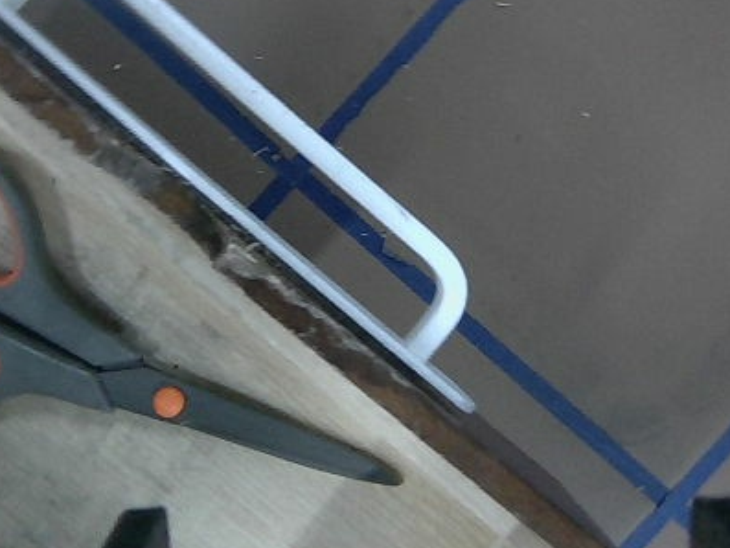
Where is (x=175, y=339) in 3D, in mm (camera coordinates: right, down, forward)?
(-63, 21, 285)

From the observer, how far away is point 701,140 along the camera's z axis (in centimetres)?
39.8

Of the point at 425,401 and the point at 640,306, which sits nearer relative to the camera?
the point at 425,401

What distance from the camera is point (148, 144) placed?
0.753 feet

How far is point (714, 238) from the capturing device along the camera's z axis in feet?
1.330

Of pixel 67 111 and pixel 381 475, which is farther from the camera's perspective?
pixel 381 475

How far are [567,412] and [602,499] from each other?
0.046 meters

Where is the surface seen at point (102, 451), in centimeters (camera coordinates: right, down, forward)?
(-8.7, 5.8, 28.7)

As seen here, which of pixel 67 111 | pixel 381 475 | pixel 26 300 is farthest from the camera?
pixel 381 475

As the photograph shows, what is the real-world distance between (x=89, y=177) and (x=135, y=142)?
6.0 cm

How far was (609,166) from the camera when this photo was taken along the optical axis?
40.0 centimetres

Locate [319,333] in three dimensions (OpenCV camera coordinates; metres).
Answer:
(-0.012, 0.015, 0.219)

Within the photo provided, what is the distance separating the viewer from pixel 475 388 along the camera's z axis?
415 mm

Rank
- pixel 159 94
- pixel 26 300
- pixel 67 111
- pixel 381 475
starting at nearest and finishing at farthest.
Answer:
1. pixel 67 111
2. pixel 26 300
3. pixel 381 475
4. pixel 159 94

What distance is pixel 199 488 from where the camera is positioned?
0.289 metres

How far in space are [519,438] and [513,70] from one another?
17.6 cm

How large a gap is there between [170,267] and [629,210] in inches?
8.91

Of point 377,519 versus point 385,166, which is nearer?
point 377,519

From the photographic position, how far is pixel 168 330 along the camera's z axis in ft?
0.932

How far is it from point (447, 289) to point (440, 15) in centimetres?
18.7

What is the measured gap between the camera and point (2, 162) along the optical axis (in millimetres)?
275

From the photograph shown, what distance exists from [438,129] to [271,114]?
0.556ft

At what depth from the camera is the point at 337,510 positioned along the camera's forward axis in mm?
292
